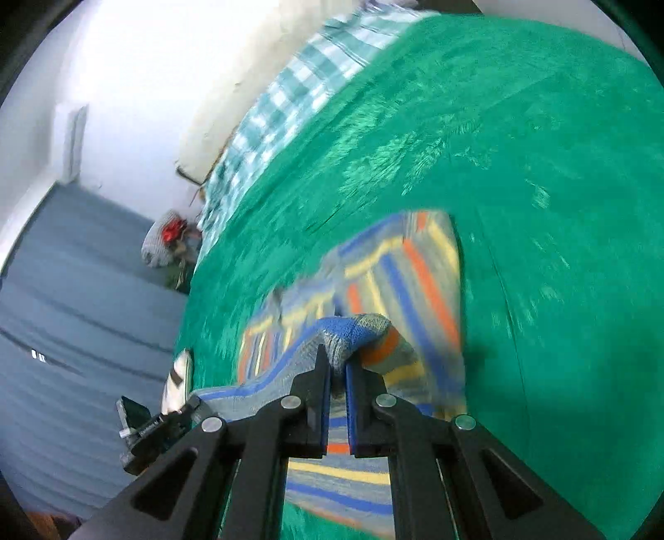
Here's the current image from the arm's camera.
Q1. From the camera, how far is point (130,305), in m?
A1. Point (130,305) sits about 1.633 m away.

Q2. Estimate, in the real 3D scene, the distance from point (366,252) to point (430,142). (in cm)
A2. The distance is about 15.2 cm.

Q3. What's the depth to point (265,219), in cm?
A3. I'd estimate 59.1 cm.

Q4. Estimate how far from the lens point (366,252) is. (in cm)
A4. 25.6 cm or so.

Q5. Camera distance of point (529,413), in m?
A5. Looks like 0.106 m.

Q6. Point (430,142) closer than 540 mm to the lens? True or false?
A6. true

